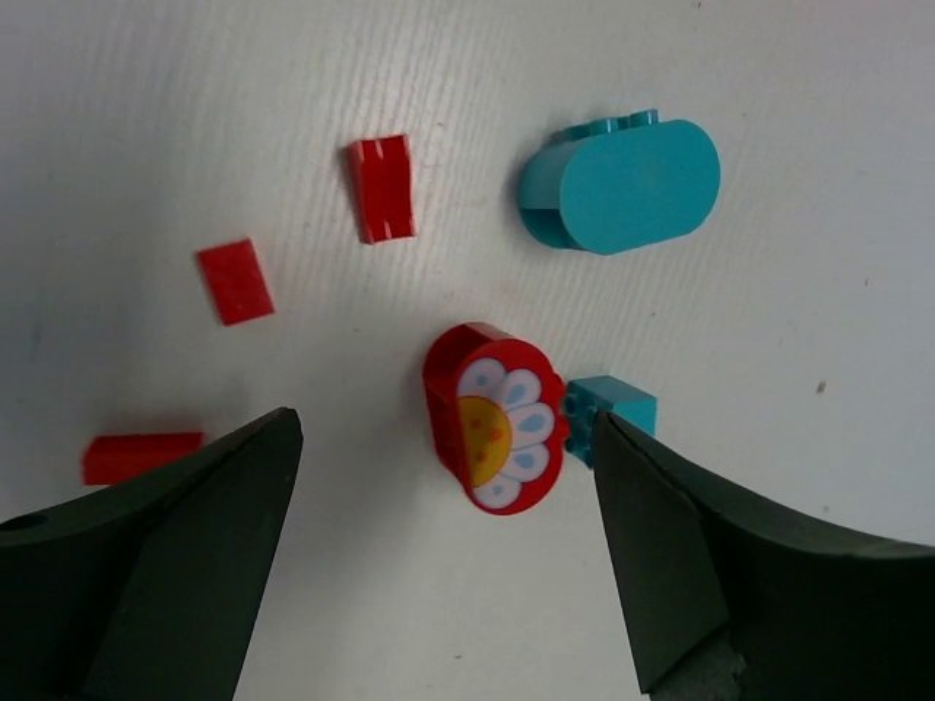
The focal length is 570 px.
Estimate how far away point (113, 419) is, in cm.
17.8
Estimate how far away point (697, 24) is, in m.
0.215
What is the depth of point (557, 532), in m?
0.249
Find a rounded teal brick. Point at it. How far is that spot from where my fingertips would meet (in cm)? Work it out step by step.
Where the fingertips would meet: at (443, 422), depth ≈ 14.9 cm
Rounded teal brick: at (621, 183), depth ≈ 18.5 cm
Forward = object depth − fingertip depth = 18.5 − 14.9 = 3.6 cm
Right of the fingertips ≈ 5.6 cm
Down from the fingertips ≈ -7.3 cm
Straight-line distance = √(forward² + right² + down²) = √(3.6² + 5.6² + (-7.3)²) = 9.9 cm
